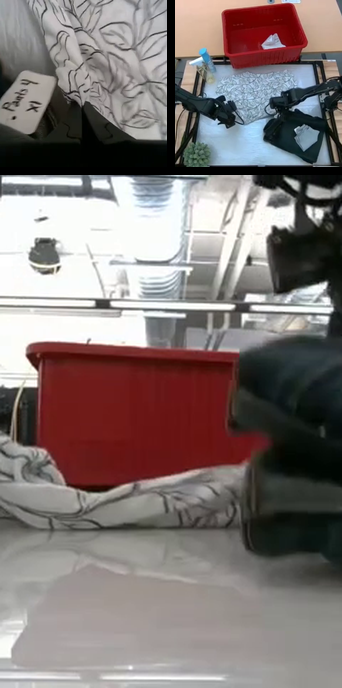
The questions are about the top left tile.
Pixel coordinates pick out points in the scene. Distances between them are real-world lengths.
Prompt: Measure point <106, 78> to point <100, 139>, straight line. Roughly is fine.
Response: 0.13 m

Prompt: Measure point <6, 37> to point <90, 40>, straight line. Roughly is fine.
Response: 0.10 m

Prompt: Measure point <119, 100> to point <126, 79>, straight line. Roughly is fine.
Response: 0.03 m

